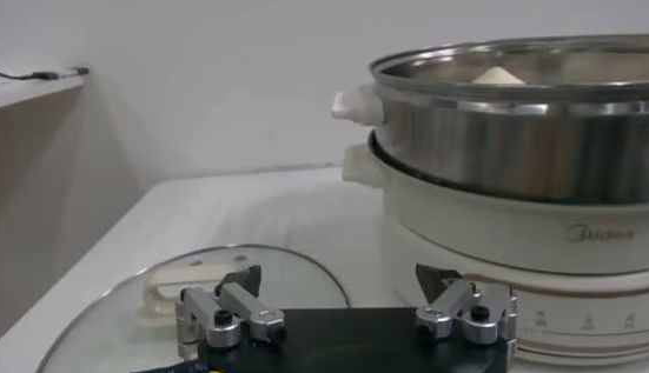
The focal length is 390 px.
The depth gap between the spot at (465, 213) and the farther spot at (236, 74) is 39.2 cm.
From the look of it, the spot at (113, 35) is 64.3 cm from the camera.
The spot at (54, 95) and the spot at (243, 26) sit about 36.8 cm from each other.
The spot at (236, 74) and the spot at (250, 213) are 25.3 cm apart.
The depth at the spot at (250, 213) is 58.4 cm.
The direct distance between the spot at (222, 53) and the spot at (113, 35) works out to 18.6 cm.
The spot at (54, 95) appears at a camera distance of 68.1 cm.
